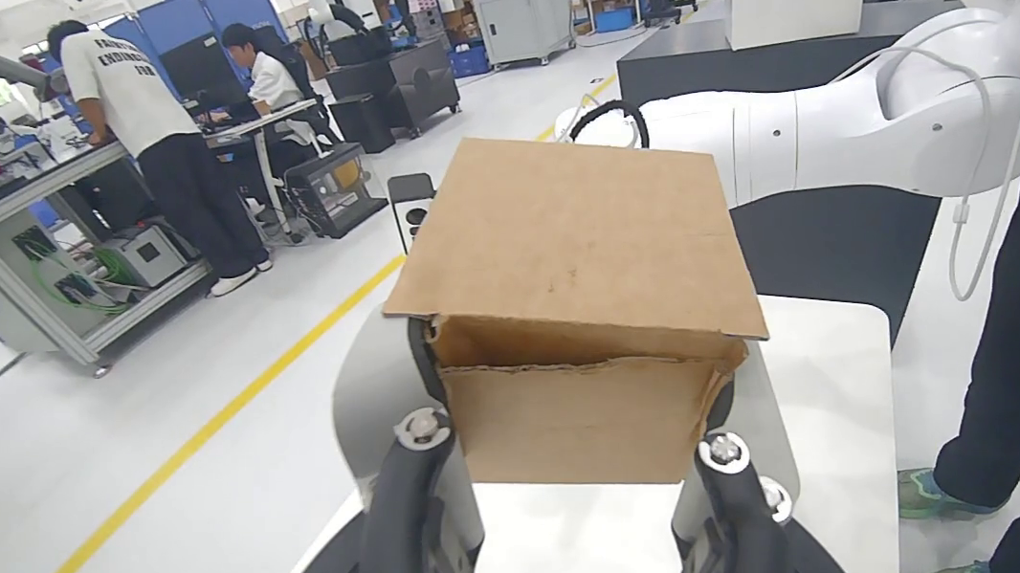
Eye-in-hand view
Prompt: Looking at the brown cardboard carton located at <584, 285>, how wide is it? In cm, please.
Response: 8.3 cm

Prompt: From the camera, how far is the brown cardboard carton located at <584, 285>? In cm, please.
Response: 10.5 cm

